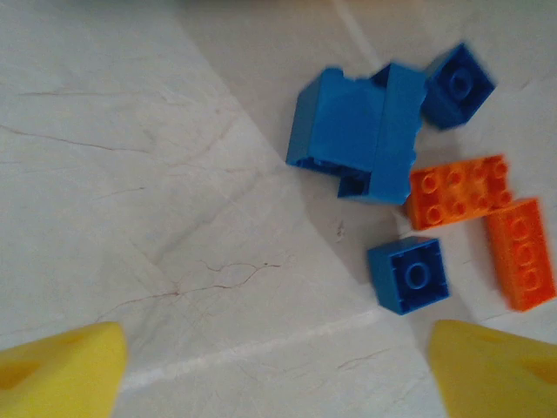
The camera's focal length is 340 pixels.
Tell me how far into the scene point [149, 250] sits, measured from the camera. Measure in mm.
157 mm.
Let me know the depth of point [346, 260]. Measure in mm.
184 mm.
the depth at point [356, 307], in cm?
18.6 cm.
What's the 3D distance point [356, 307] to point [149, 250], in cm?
11.2 cm.
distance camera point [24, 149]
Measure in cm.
14.3 cm.
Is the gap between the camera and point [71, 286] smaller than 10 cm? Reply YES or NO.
NO.
